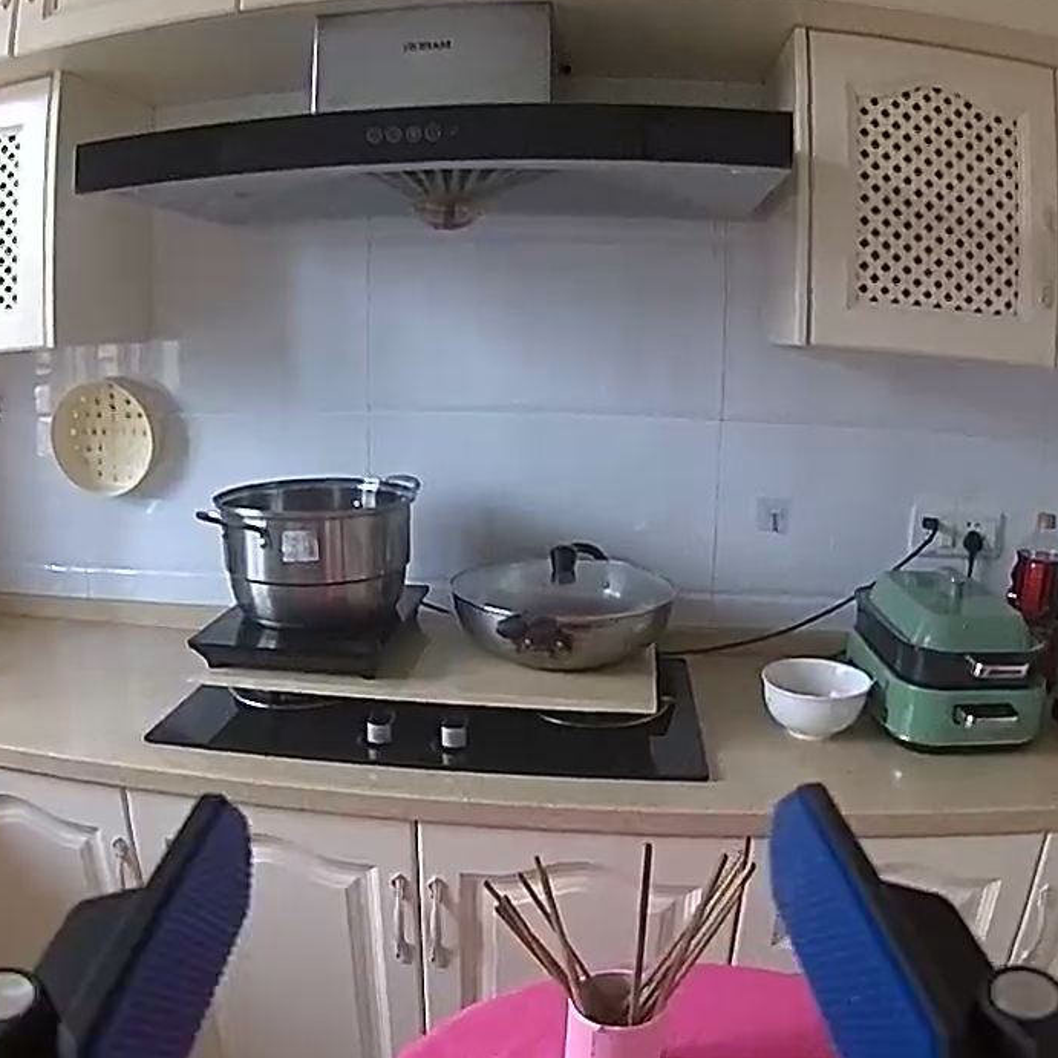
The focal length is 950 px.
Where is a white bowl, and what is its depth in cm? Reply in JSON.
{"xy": [816, 695], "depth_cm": 131.6}
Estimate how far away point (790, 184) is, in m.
1.16
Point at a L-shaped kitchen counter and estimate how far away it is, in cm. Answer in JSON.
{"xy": [37, 683], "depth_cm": 141.0}
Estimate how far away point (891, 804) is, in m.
1.07
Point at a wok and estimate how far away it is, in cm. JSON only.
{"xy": [559, 604], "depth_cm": 128.9}
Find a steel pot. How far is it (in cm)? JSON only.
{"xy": [314, 558], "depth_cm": 127.9}
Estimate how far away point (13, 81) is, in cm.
121.4
